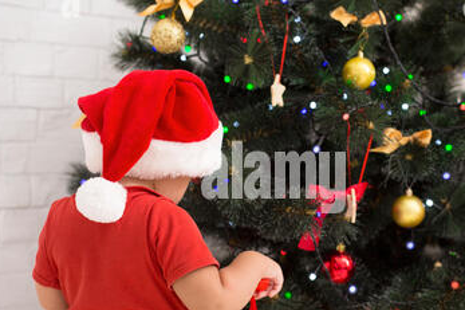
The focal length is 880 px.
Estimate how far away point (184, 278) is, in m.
1.18
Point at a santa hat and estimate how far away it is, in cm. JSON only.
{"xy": [145, 136], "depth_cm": 120.2}
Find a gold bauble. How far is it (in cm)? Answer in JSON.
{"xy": [359, 73], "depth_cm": 144.9}
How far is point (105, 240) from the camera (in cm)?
121.3
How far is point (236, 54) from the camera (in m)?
1.50
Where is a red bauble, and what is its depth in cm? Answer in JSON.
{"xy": [341, 266], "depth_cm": 161.0}
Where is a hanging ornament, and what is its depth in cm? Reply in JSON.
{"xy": [276, 75], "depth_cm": 145.6}
